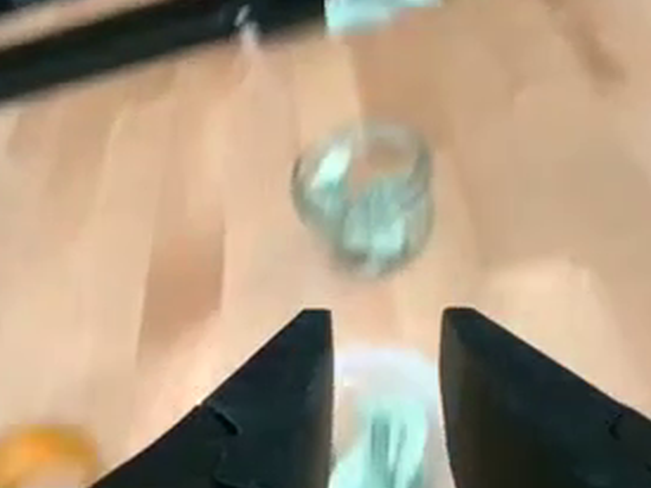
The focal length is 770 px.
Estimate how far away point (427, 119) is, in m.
0.48
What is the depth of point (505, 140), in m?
0.45
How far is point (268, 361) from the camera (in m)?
0.09
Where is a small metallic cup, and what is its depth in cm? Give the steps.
Location: (363, 193)
Edge pixels: (363, 124), (363, 271)
Span in pixels = 271 - 124 = 147 px
True span ~ 7.9 cm
Distance from the camera = focal length * true span / span in pixels = 770 * 7.9 / 147 = 41.4 cm
